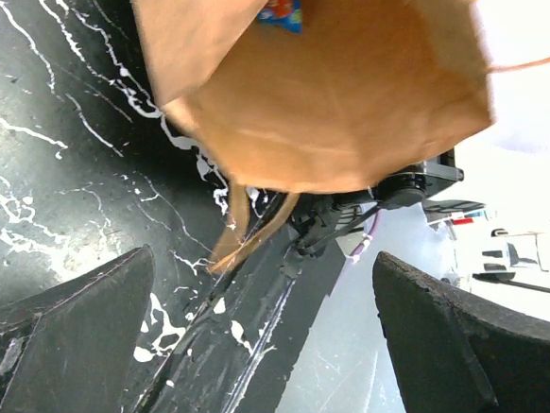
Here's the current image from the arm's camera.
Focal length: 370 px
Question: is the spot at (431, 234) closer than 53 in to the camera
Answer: yep

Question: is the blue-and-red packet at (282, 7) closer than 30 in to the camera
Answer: yep

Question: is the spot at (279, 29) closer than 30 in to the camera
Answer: yep

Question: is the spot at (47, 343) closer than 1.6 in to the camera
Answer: nope

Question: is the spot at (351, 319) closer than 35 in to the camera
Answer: yep

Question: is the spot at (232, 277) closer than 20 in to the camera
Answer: yep

